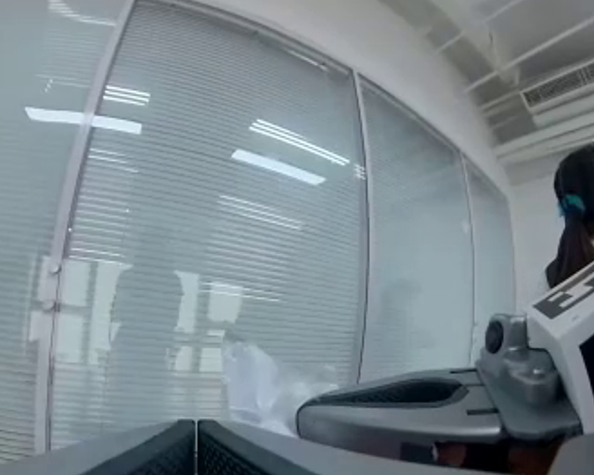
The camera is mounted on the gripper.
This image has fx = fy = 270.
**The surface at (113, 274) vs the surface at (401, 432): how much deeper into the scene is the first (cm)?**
50

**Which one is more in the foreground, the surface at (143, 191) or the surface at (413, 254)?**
surface at (143, 191)

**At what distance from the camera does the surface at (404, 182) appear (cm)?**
149

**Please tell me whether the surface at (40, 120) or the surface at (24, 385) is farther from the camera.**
surface at (40, 120)

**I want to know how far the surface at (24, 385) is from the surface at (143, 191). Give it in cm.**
64

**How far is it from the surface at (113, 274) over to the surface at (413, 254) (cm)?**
133

